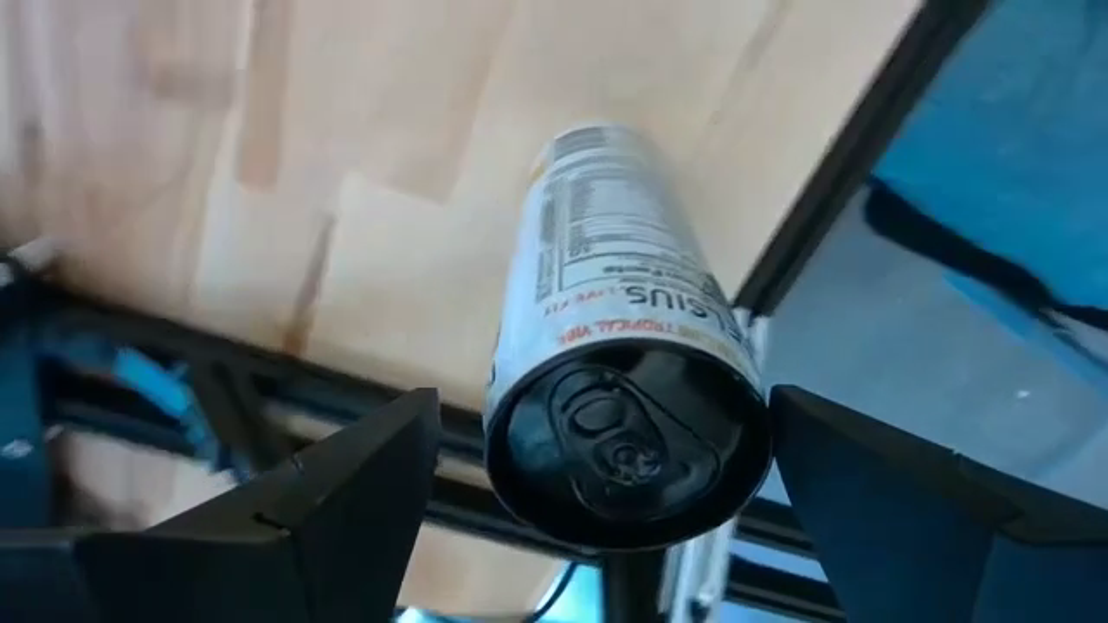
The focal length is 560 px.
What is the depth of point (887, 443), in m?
0.08
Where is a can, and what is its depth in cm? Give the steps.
Position in the image: (629, 450)
Edge pixels: (497, 343), (742, 330)
Apparent size = sqrt((742 - 497)**2 + (343 - 330)**2) = 245 px
True size ~ 4.9 cm
Depth = focal length * true size / apparent size = 560 * 4.9 / 245 = 11.2 cm
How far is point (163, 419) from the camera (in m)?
0.28
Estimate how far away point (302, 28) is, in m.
0.21
